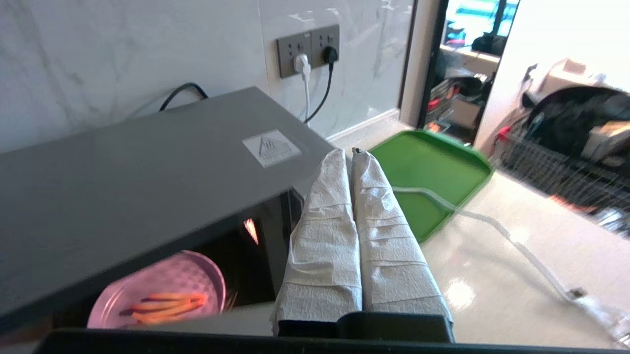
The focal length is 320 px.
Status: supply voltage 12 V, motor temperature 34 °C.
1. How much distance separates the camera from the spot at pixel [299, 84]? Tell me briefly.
Looks like 0.729 meters.
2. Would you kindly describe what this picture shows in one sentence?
Two gripper fingers wrapped in whitish tape point over a kitchen counter, with a grey microwave-like appliance, a pink dish of orange sticks, a green tray, wall sockets and a rack of items in the background.
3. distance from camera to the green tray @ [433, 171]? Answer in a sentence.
It's 0.892 meters away.
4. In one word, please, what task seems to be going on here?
Microwaving
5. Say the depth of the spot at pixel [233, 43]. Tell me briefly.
0.591 meters from the camera.
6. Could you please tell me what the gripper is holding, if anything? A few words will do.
Nothing that can be seen
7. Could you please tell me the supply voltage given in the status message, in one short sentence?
The supply voltage is 12 V.
